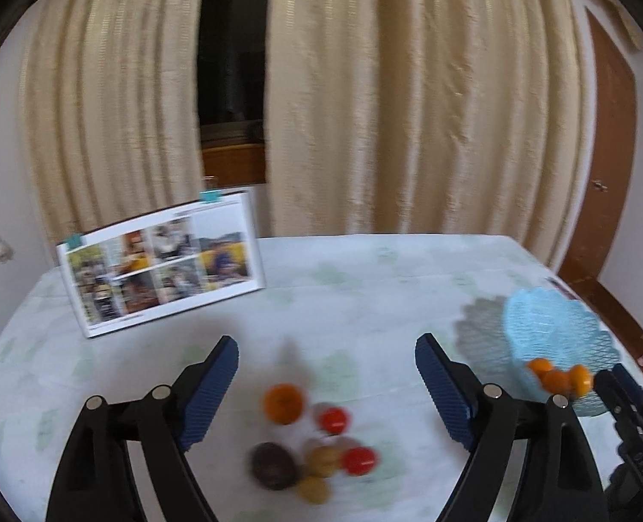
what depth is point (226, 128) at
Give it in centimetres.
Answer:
Around 69.8 cm.
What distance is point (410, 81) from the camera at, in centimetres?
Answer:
I'd say 46.9 cm.
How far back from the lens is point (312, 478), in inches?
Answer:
Looks like 5.8 in.
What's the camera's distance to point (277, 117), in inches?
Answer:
Around 20.4 in.
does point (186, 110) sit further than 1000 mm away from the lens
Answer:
No.
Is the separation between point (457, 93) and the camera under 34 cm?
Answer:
No.
